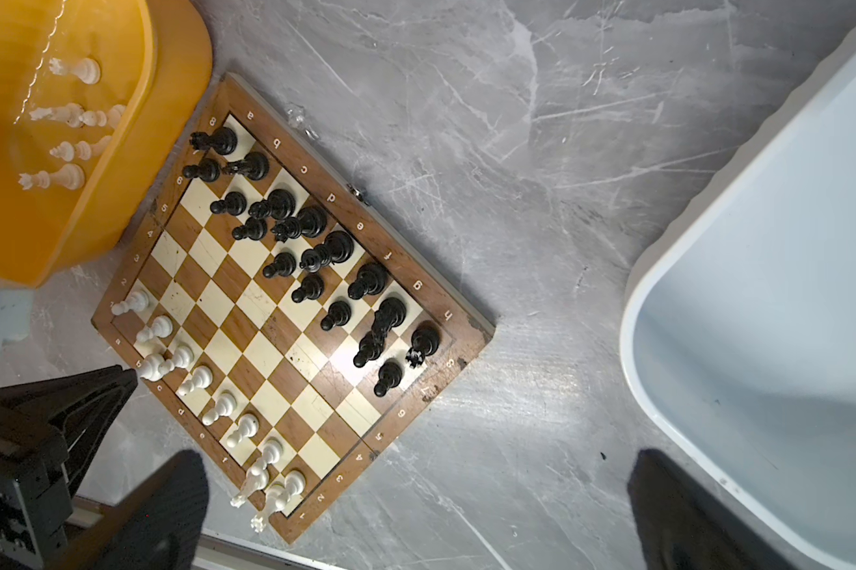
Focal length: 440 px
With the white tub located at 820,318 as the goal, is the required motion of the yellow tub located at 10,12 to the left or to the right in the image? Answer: Right
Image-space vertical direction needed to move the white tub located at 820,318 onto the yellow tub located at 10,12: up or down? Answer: Up
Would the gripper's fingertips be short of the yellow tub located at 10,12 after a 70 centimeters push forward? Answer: No
